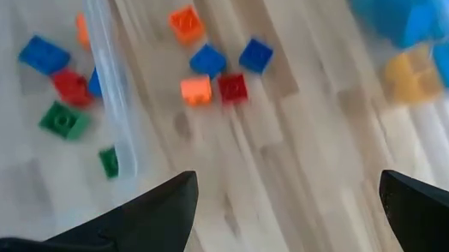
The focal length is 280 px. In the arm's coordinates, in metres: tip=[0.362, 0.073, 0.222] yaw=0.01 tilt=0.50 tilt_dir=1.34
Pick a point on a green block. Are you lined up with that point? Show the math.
Green block: pixel (65, 121)
Going straight down, the gripper lands at: (249, 174)
Offset right in the picture ≈ -0.198 m
Offset up in the picture ≈ 0.056 m
Picture right, in the arm's axes = (cos(yaw), sin(yaw)) = (cos(0.01), sin(0.01)) = (1.000, 0.010)
Picture up, in the arm's axes = (-sin(yaw), cos(yaw)) = (-0.010, 1.000)
Move = offset right × picture right + offset up × picture up = -0.198 × (1.000, 0.010) + 0.056 × (-0.010, 1.000) = (-0.199, 0.054) m
Target = tip + move = (0.362, 0.073) + (-0.199, 0.054) = (0.163, 0.127) m
Length of the move = √((-0.199)² + 0.054²) = 0.206 m
Lined up (within 0.02 m)? 0.206 ≥ 0.02, so no
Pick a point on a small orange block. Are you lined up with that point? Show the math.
Small orange block: pixel (185, 22)
Going straight down, the gripper lands at: (249, 174)
Offset right in the picture ≈ -0.078 m
Offset up in the picture ≈ 0.178 m
Picture right, in the arm's axes = (cos(yaw), sin(yaw)) = (cos(0.01), sin(0.01)) = (1.000, 0.010)
Picture up, in the arm's axes = (-sin(yaw), cos(yaw)) = (-0.010, 1.000)
Move = offset right × picture right + offset up × picture up = -0.078 × (1.000, 0.010) + 0.178 × (-0.010, 1.000) = (-0.080, 0.177) m
Target = tip + move = (0.362, 0.073) + (-0.080, 0.177) = (0.282, 0.250) m
Length of the move = √((-0.080)² + 0.177²) = 0.194 m
Lined up (within 0.02 m)? 0.194 ≥ 0.02, so no
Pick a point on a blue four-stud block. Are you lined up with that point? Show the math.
Blue four-stud block: pixel (46, 57)
Going straight down, the gripper lands at: (249, 174)
Offset right in the picture ≈ -0.221 m
Offset up in the picture ≈ 0.125 m
Picture right, in the arm's axes = (cos(yaw), sin(yaw)) = (cos(0.01), sin(0.01)) = (1.000, 0.010)
Picture up, in the arm's axes = (-sin(yaw), cos(yaw)) = (-0.010, 1.000)
Move = offset right × picture right + offset up × picture up = -0.221 × (1.000, 0.010) + 0.125 × (-0.010, 1.000) = (-0.222, 0.123) m
Target = tip + move = (0.362, 0.073) + (-0.222, 0.123) = (0.140, 0.196) m
Length of the move = √((-0.222)² + 0.123²) = 0.254 m
Lined up (within 0.02 m)? 0.254 ≥ 0.02, so no
